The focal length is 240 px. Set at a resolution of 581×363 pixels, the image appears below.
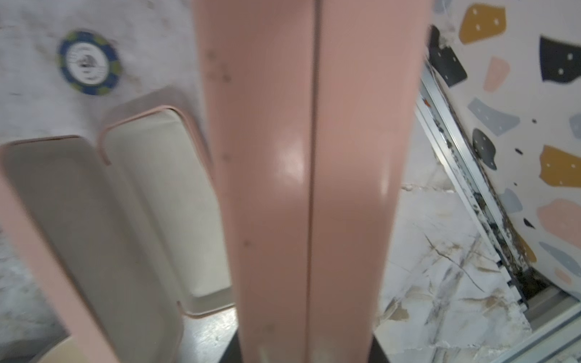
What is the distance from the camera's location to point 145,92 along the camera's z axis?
0.188 meters

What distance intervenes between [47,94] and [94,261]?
0.127m

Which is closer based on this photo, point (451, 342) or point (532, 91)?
point (532, 91)

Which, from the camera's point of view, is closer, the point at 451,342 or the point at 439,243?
the point at 439,243

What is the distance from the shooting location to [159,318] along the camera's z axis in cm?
19.3

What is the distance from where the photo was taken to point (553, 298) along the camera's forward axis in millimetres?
266

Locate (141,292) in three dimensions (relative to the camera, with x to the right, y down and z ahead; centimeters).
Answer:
(-10.6, 7.4, 18.3)

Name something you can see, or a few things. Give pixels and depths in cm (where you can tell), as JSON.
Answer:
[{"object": "closed pink glasses case", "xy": [315, 143]}, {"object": "poker chip", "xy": [89, 63], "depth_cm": 18.1}, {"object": "open pink case", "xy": [93, 217], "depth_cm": 16.5}]

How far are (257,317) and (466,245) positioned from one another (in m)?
0.250

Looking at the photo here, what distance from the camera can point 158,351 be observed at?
177 millimetres

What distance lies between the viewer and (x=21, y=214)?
123mm

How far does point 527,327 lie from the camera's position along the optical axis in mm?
254

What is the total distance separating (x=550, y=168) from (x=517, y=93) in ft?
0.221

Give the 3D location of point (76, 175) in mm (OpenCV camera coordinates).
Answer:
(-136, -4, 163)

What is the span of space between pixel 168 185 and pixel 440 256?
25.5 centimetres

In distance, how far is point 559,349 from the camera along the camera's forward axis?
260 mm

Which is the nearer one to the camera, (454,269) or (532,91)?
(532,91)

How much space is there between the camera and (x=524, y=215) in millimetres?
244
